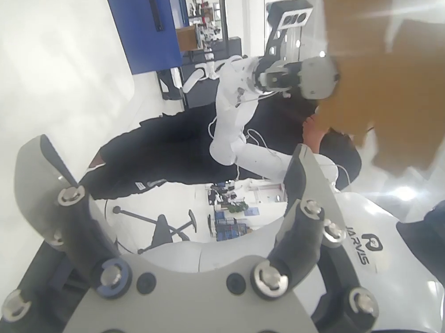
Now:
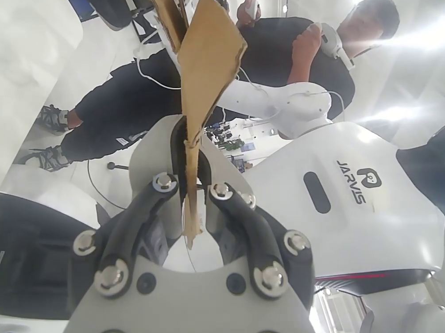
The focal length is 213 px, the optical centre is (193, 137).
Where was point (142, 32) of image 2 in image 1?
[166, 89]
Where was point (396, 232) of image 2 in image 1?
[396, 294]
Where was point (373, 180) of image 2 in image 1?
[376, 245]
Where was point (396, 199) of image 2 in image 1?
[395, 263]
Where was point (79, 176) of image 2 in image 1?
hidden
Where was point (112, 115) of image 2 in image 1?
[136, 159]
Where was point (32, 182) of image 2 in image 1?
hidden
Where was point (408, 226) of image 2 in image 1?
[407, 289]
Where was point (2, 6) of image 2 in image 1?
[91, 67]
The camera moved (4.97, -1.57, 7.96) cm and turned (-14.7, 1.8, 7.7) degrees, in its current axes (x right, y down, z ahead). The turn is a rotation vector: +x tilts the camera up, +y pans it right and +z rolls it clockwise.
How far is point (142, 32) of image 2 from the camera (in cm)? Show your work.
Same point in image 1: (166, 89)
Lens distortion: small
Without the rotation = (166, 89) rotated by (14.7, -1.8, -7.7) degrees = (145, 32)
Disparity in x = 145 - 142 = 3 px, too small to triangulate
Depth ≈ 343.0 cm
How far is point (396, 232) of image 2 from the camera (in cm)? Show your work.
Same point in image 1: (396, 294)
Lens distortion: too large to triangulate
Depth ≈ 27.5 cm
